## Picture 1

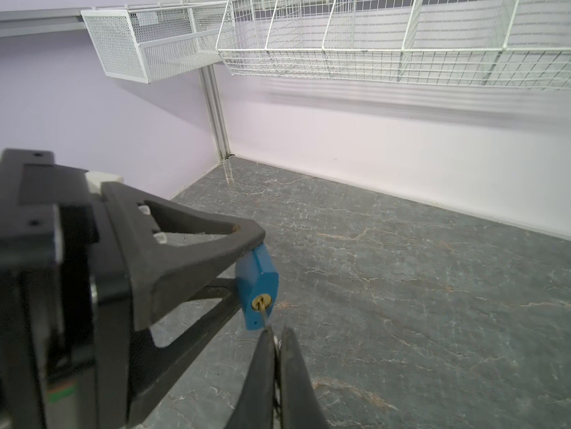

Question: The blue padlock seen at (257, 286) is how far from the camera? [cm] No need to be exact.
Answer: 12

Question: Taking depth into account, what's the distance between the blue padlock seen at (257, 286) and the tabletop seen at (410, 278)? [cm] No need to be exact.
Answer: 39

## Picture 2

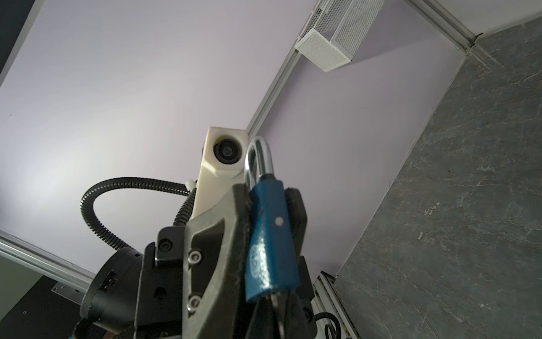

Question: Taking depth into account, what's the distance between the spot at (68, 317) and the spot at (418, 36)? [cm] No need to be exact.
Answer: 119

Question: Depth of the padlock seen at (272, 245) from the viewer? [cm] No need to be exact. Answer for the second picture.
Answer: 9

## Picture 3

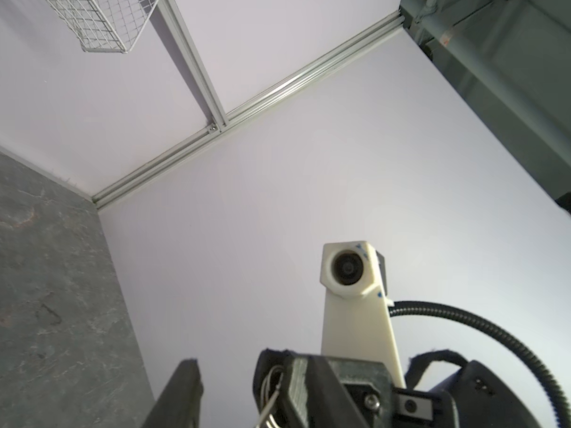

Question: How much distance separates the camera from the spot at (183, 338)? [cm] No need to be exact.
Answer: 71

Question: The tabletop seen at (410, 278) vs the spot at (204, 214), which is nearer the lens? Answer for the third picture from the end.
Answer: spot at (204, 214)

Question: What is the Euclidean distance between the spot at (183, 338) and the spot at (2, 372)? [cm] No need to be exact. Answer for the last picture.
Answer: 38

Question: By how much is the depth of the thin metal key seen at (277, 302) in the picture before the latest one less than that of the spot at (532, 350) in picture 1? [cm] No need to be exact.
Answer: 25

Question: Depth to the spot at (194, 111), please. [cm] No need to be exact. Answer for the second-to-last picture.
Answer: 64

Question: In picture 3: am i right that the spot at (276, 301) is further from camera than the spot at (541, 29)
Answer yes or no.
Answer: No

